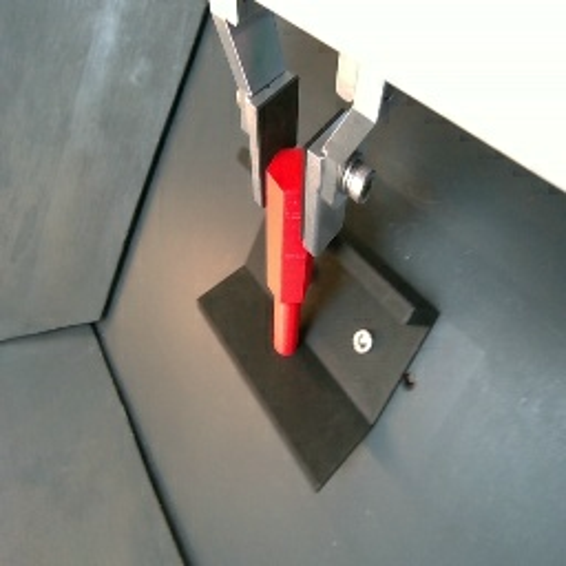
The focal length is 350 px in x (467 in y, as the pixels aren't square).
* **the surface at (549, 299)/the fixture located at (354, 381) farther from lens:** the fixture located at (354, 381)
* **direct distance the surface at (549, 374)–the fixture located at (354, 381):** 0.088 meters
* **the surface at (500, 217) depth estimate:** 0.162 meters
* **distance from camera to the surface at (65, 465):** 0.312 meters
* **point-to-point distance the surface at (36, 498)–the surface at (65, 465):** 0.027 meters
